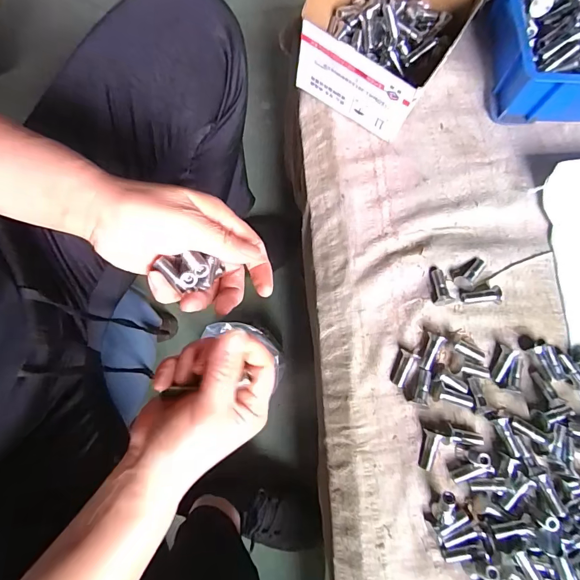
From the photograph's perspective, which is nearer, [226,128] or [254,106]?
[226,128]

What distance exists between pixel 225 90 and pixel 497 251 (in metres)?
0.325

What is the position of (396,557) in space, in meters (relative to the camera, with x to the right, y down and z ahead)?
(0.092, 0.232, 0.327)

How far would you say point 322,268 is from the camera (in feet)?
1.306

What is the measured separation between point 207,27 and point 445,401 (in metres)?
0.408

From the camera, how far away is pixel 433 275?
1.259ft

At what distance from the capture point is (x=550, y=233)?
0.409 m

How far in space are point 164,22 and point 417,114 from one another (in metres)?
0.278

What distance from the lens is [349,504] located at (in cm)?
35.0

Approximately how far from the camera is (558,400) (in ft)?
1.169

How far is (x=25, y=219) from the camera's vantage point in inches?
10.16

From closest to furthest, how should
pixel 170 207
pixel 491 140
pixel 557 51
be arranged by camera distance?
1. pixel 170 207
2. pixel 557 51
3. pixel 491 140

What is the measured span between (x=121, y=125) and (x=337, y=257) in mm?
252

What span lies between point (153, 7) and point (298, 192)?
1.113 ft

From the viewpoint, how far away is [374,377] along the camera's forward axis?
36.3 cm

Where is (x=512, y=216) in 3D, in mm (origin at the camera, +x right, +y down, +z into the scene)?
(241, -79, 409)

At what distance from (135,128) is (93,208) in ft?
0.596

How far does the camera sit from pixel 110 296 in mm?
428

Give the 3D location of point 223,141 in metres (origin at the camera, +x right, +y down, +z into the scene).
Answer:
(-0.075, -0.165, 0.420)

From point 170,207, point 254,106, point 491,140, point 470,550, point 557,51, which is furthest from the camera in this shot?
point 254,106

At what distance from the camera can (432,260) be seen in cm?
39.1

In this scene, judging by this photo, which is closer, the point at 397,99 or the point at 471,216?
the point at 397,99

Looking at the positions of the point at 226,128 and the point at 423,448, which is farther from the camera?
the point at 226,128
